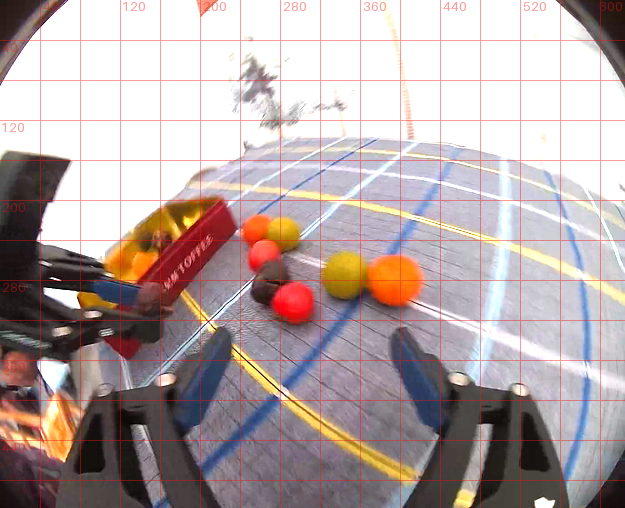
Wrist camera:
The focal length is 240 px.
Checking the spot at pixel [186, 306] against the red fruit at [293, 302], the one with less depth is the red fruit at [293, 302].
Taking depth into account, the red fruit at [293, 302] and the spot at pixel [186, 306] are 13.4 centimetres apart.
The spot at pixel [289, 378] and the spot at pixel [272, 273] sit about 8.3 centimetres from each other.
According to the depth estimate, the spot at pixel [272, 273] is 19.1 centimetres from the camera.
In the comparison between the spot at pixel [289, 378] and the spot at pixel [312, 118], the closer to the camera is the spot at pixel [289, 378].
